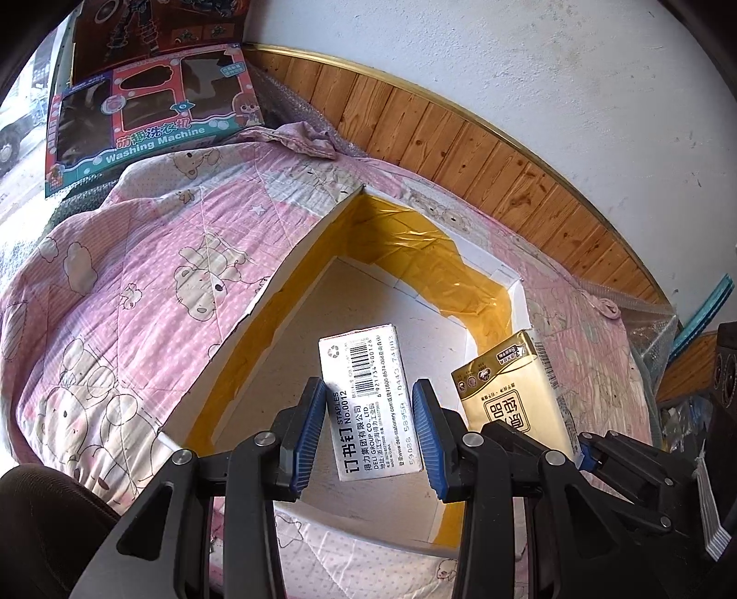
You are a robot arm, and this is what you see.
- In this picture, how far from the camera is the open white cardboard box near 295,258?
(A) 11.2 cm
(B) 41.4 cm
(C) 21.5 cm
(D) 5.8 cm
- (C) 21.5 cm
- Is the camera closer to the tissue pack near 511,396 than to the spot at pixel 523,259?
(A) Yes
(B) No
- (A) Yes
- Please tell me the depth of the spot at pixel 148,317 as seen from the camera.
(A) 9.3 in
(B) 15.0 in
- (A) 9.3 in
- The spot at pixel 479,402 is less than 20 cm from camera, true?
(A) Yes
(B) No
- (A) Yes
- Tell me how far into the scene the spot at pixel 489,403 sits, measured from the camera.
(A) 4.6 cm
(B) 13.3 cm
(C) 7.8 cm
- (B) 13.3 cm
